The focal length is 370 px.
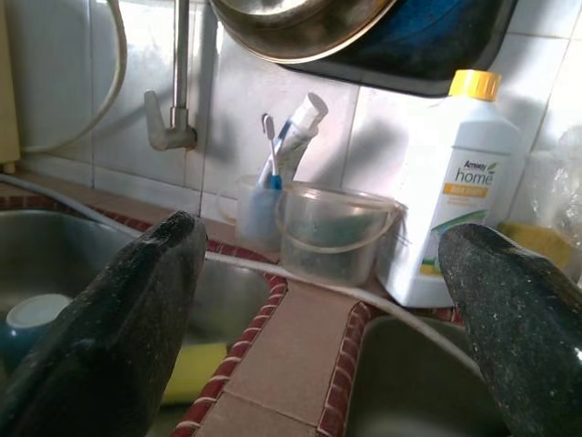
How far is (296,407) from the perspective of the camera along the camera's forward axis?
232 mm

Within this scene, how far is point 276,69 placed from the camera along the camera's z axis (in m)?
0.450

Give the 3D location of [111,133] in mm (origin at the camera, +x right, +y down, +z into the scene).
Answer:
(-268, -120, 543)

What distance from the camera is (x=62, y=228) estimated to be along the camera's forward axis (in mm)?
493

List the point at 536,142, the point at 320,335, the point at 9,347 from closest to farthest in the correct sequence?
the point at 320,335
the point at 9,347
the point at 536,142

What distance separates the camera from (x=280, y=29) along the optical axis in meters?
0.370

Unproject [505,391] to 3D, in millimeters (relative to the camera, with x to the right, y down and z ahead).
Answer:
(43, 36, 73)

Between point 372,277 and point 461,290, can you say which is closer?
point 461,290

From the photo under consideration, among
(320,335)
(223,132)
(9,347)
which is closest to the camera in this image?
(320,335)

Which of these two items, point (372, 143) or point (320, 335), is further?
point (372, 143)

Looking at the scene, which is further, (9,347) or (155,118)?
(155,118)

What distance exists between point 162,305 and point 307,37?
0.366 metres

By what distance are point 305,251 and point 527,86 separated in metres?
0.292

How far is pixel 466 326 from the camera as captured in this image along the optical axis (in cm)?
9.0

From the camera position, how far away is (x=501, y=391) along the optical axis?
7.3 centimetres

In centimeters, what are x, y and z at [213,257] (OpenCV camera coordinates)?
(-8.9, 5.0, 42.0)

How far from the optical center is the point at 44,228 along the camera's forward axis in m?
0.493

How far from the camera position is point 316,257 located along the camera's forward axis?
0.359 meters

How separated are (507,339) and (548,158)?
39.7cm

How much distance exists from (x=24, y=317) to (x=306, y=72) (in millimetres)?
405

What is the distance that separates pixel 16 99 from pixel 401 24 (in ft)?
1.925

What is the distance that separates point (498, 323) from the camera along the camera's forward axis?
75 millimetres

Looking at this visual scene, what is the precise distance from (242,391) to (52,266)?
0.400 m
